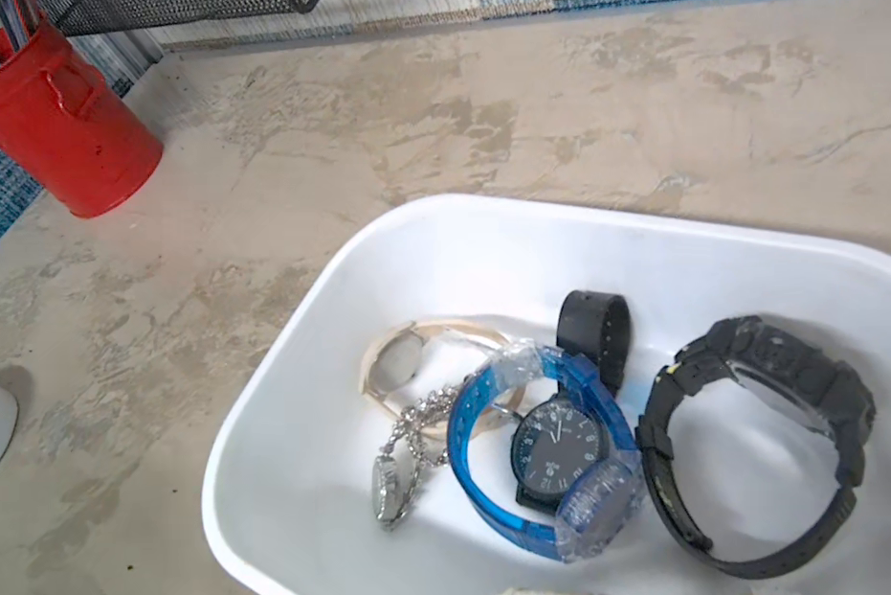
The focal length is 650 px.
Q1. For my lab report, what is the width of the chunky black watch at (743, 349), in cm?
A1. 7.6 cm.

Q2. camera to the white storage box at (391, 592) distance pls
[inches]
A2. 10.4 in.

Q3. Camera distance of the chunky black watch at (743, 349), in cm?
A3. 21.7 cm.

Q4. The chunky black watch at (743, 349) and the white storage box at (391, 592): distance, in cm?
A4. 16.5 cm.

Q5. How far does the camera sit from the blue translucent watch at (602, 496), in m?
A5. 0.220 m.

